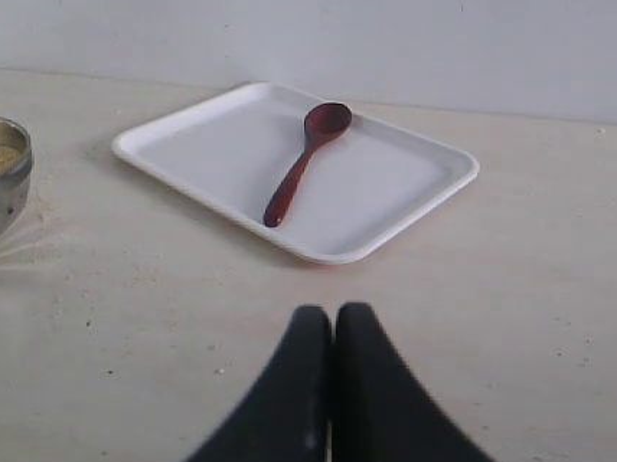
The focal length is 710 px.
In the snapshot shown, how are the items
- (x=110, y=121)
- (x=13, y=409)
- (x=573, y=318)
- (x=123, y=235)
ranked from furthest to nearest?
(x=110, y=121) → (x=123, y=235) → (x=573, y=318) → (x=13, y=409)

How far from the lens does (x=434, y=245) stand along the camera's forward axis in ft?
1.592

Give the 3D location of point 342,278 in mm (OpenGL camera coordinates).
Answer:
(22, -30, -455)

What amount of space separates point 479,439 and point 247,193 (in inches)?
10.21

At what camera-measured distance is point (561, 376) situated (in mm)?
385

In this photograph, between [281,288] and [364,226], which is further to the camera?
[364,226]

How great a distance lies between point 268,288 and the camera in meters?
0.447

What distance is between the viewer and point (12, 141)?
0.490 m

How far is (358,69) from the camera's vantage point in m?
0.665

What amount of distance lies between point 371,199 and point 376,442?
1.499 feet

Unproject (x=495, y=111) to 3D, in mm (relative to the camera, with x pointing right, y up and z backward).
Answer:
(176, 113, -658)

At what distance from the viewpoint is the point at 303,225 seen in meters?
0.502

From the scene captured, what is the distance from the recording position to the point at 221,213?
1.672ft

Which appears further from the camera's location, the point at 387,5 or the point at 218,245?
the point at 387,5

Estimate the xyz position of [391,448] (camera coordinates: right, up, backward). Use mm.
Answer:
(9, -23, -77)

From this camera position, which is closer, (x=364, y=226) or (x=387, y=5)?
(x=364, y=226)

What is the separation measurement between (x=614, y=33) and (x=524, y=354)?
335 millimetres

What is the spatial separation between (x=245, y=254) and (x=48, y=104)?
12.50 inches

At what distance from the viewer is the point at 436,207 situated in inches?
20.63

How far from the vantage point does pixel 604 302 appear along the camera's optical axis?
434 millimetres

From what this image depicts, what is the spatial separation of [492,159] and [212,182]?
232 millimetres

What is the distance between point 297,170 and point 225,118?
0.407 ft

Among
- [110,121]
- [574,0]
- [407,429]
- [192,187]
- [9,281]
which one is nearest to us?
[407,429]
